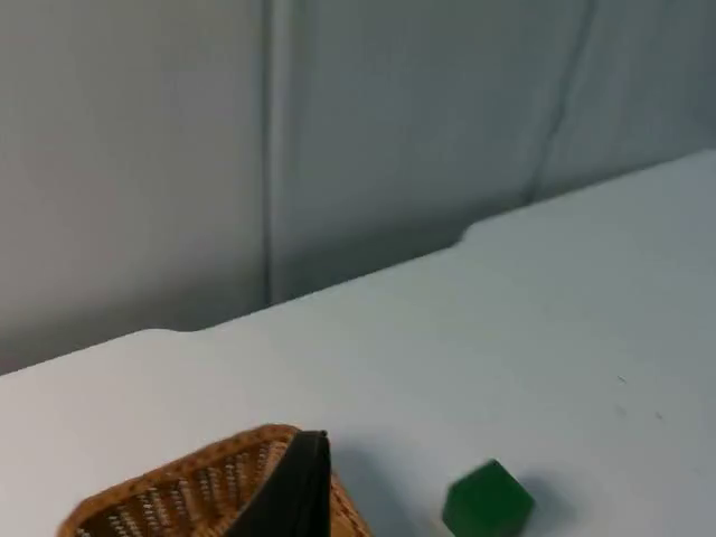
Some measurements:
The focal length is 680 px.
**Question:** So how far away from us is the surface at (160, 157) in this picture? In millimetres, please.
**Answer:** 670

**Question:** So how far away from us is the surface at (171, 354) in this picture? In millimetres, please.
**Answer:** 721

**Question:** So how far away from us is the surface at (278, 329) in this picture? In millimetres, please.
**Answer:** 754

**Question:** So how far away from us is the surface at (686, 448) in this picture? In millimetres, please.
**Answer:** 645

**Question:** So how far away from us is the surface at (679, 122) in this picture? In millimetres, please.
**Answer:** 1046

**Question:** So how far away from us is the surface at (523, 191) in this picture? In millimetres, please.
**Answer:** 981

